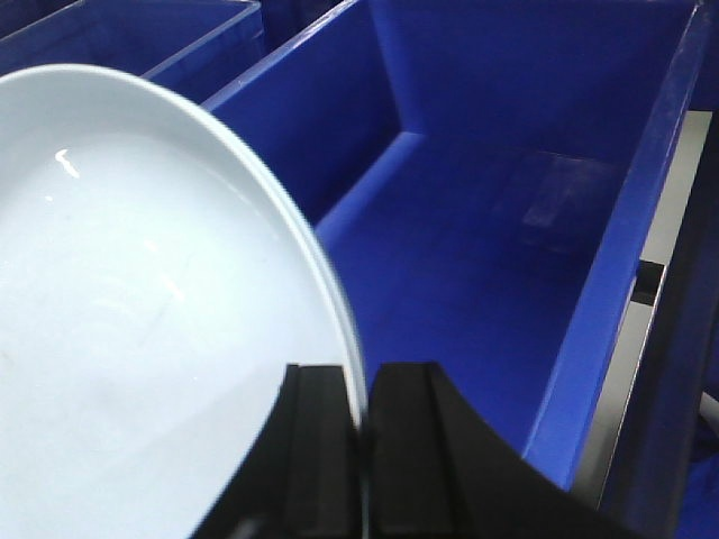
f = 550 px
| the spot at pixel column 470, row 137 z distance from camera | 63.8 cm |
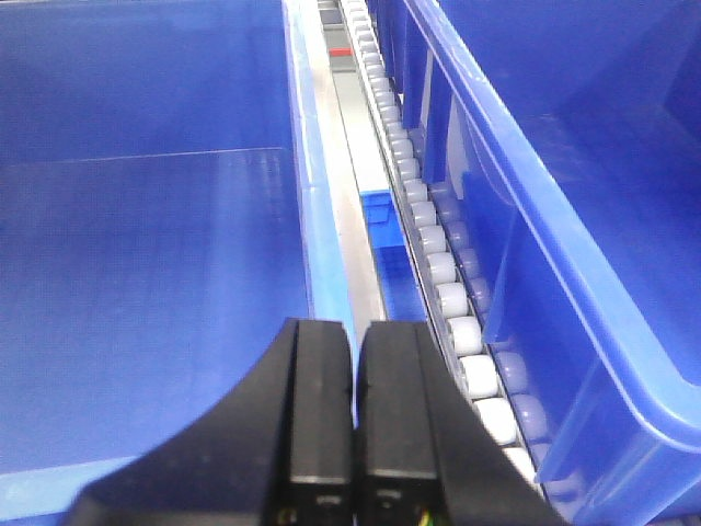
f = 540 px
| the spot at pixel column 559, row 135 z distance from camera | 60.0 cm |
